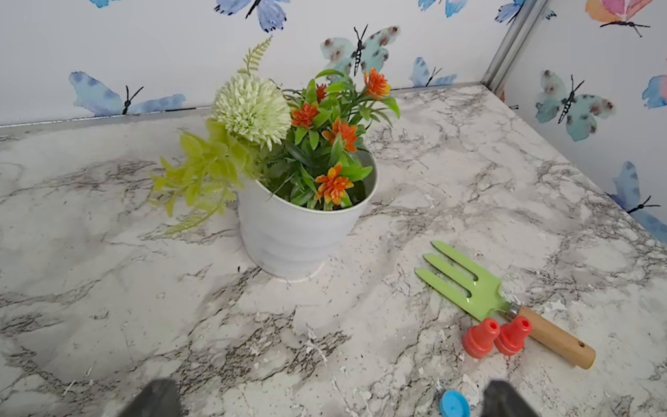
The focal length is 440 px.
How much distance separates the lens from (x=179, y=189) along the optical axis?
11.38 inches

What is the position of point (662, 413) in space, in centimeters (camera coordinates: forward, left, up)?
(48.4, -33.6, -19.2)

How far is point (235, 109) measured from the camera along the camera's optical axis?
1.036 feet

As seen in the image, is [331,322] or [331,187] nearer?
[331,187]

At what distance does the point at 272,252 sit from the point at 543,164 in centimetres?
52.9

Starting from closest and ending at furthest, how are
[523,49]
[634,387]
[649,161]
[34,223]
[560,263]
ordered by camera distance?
1. [34,223]
2. [634,387]
3. [560,263]
4. [649,161]
5. [523,49]

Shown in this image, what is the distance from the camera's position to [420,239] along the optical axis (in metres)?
0.537

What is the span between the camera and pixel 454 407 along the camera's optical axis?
413 mm

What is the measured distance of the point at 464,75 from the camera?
2.859ft

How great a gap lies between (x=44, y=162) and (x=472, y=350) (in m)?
0.468

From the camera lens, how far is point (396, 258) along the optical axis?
0.505m

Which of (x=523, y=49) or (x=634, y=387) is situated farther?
(x=523, y=49)

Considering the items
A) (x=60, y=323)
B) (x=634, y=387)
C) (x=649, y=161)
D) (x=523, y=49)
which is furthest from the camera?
(x=523, y=49)

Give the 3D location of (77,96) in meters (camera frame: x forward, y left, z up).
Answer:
(0.493, 0.300, 0.123)

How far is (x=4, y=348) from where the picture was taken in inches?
13.16

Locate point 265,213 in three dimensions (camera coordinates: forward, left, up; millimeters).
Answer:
(369, 57, -3)

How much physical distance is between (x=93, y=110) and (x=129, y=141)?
0.227 ft

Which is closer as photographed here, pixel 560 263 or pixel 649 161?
pixel 560 263

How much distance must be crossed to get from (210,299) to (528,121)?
29.25 inches

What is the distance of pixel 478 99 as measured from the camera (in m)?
0.816

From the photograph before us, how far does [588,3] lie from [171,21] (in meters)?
0.698

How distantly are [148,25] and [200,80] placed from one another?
10.1 cm

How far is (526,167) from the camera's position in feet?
2.342
